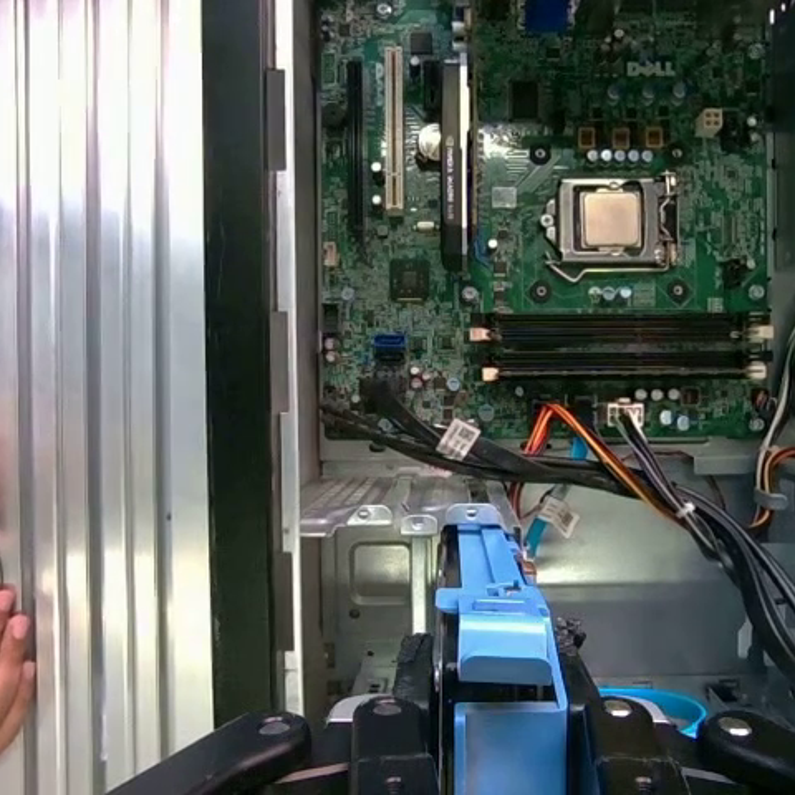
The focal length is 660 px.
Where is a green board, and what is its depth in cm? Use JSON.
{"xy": [698, 65], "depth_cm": 35.3}
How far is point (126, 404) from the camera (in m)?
0.38
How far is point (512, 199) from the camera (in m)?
0.35
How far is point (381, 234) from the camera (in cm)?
35.2
